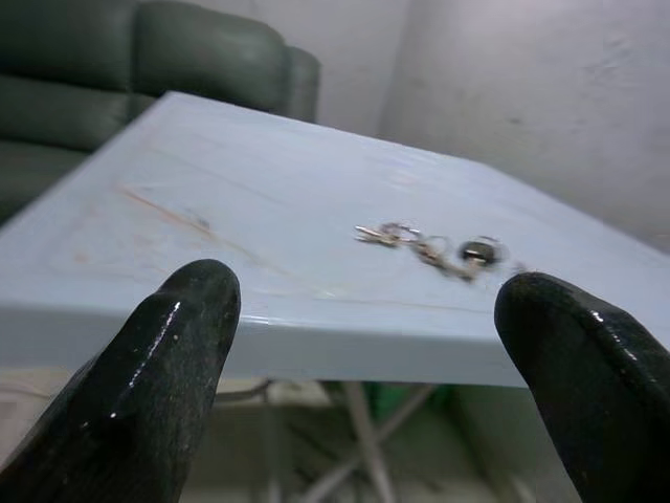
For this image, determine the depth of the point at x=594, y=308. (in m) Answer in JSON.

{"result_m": 0.074}

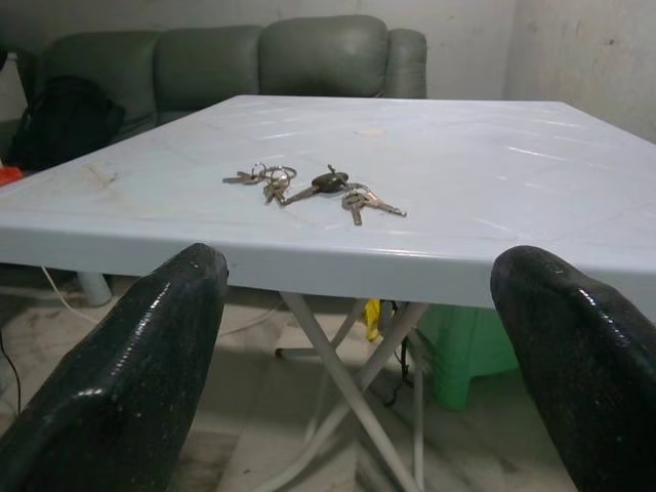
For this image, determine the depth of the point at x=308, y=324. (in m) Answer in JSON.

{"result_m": 0.594}

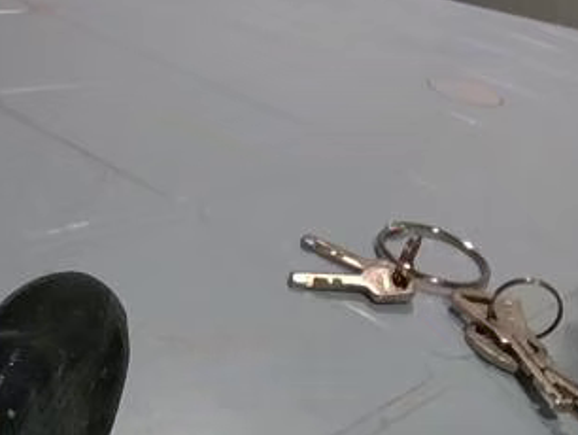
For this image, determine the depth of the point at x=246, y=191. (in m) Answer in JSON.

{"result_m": 0.285}

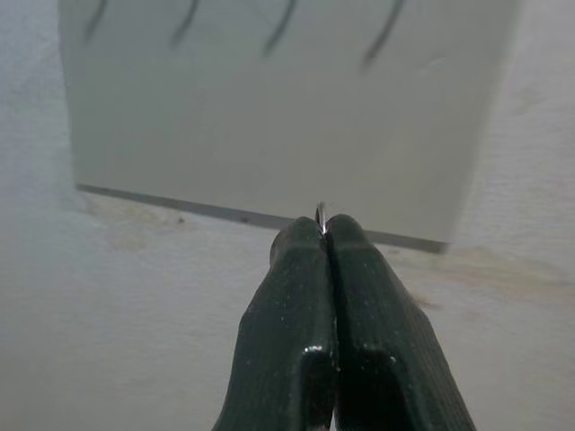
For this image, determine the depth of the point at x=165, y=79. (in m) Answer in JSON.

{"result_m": 0.255}

